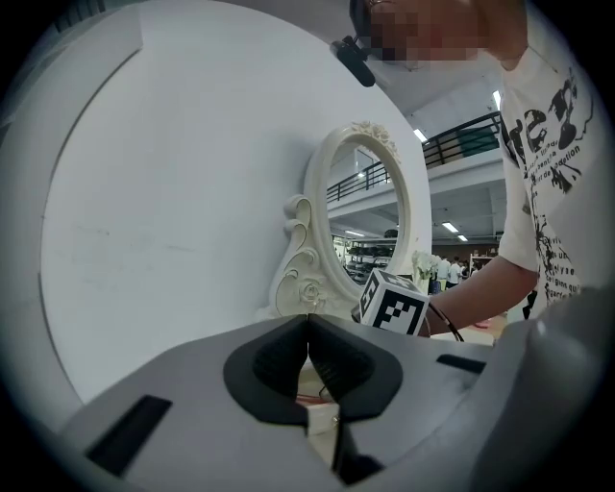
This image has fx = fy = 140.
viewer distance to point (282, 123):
14.9 in
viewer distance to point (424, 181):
31.4 in
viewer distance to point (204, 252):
12.1 in
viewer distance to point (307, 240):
14.2 in
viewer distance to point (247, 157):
13.5 in
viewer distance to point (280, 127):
14.8 in
